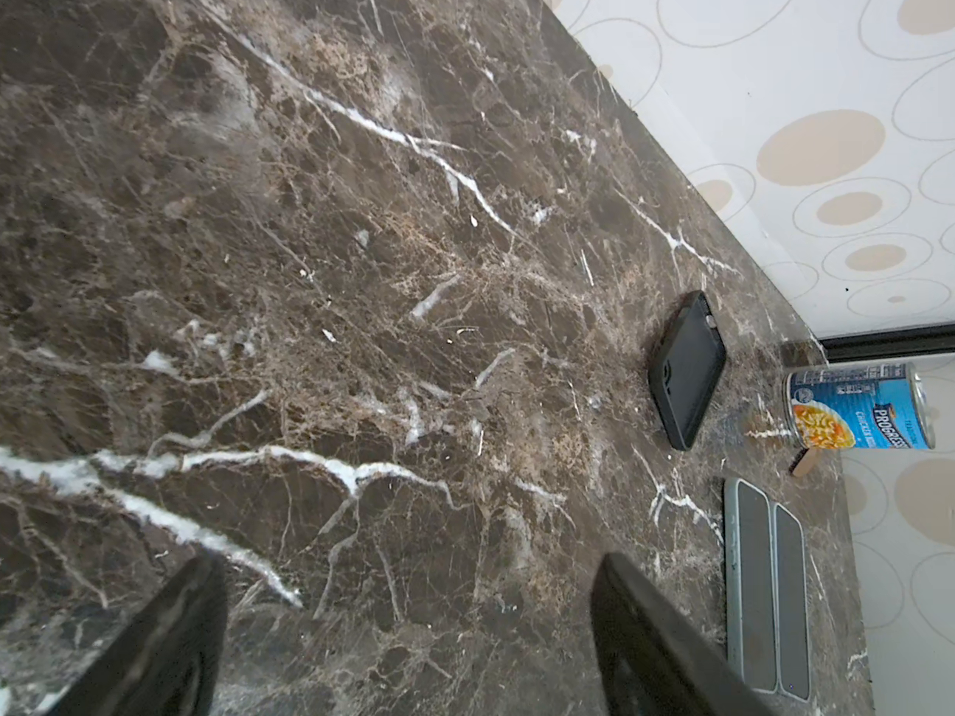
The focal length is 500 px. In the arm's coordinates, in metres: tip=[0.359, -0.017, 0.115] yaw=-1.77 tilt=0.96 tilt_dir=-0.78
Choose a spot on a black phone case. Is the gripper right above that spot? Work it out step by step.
Black phone case: pixel (691, 367)
Going straight down, the gripper lands at: (213, 529)
Error right in the image ≈ 0.400 m
Error up in the image ≈ 0.091 m
Image right, in the arm's axes = (cos(yaw), sin(yaw)) = (cos(-1.77), sin(-1.77)) = (-0.198, -0.980)
Image up, in the arm's axes = (-sin(yaw), cos(yaw)) = (0.980, -0.198)
Move = error right × image right + error up × image up = 0.400 × (-0.198, -0.980) + 0.091 × (0.980, -0.198) = (0.010, -0.410) m
New position = tip + move = (0.359, -0.017) + (0.010, -0.410) = (0.369, -0.427) m
Distance to move = √(0.010² + (-0.410)²) = 0.410 m
Lined up (within 0.02 m)? 0.410 ≥ 0.02, so no
